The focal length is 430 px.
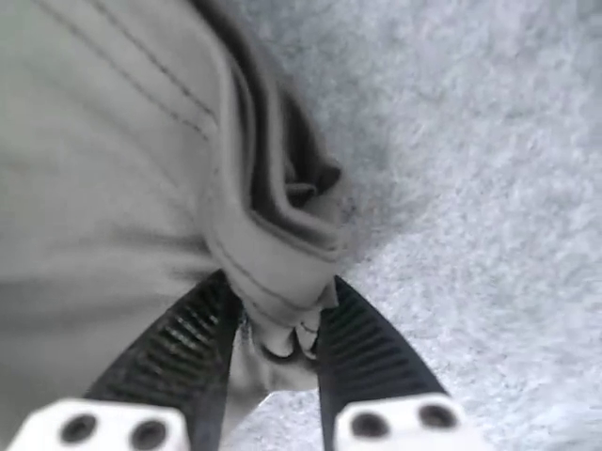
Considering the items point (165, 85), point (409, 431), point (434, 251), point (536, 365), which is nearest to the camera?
point (409, 431)

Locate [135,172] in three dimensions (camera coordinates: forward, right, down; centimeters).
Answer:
(10.6, -3.9, -1.2)

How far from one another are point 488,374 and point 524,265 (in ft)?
0.156

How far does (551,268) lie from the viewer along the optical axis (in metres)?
0.120

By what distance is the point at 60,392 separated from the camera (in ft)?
0.477

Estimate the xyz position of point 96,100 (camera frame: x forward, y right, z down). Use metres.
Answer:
(0.096, -0.044, -0.027)

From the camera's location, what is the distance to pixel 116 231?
4.49 inches

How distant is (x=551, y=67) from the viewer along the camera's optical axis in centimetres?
9.0

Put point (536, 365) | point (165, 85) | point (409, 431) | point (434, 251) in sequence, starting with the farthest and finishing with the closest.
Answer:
1. point (536, 365)
2. point (434, 251)
3. point (165, 85)
4. point (409, 431)

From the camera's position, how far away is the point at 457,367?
14.3 centimetres

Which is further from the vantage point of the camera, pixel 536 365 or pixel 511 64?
pixel 536 365

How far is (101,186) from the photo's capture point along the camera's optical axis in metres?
0.108

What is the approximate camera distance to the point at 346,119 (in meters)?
0.095

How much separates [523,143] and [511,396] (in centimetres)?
10.0

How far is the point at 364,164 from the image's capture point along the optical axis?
10.1 cm

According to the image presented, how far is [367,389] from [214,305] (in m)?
0.044

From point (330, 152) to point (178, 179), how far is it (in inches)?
1.51

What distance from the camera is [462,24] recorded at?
8.5 cm

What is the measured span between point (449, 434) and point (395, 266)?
0.051 metres

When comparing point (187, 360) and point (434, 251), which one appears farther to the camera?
point (434, 251)

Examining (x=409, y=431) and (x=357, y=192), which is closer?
(x=409, y=431)

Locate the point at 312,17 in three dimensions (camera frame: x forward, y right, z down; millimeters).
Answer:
(83, 3, -39)

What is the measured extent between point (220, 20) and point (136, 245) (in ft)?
0.208
